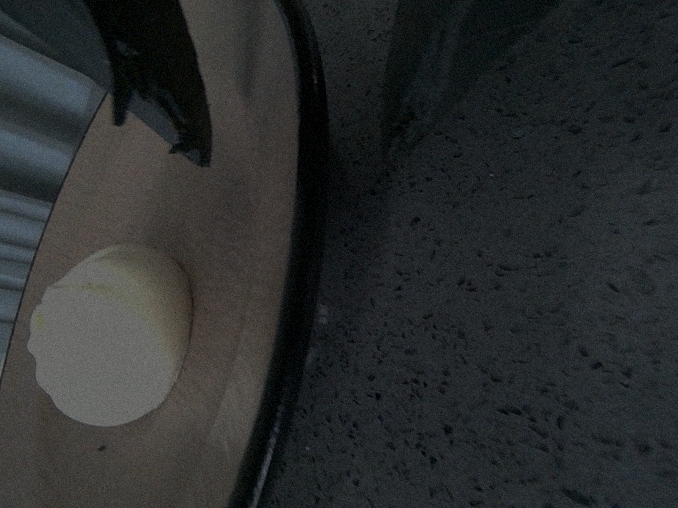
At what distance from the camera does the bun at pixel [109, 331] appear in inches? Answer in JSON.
{"result_in": 4.6}
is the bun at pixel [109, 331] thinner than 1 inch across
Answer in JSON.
{"result": false}
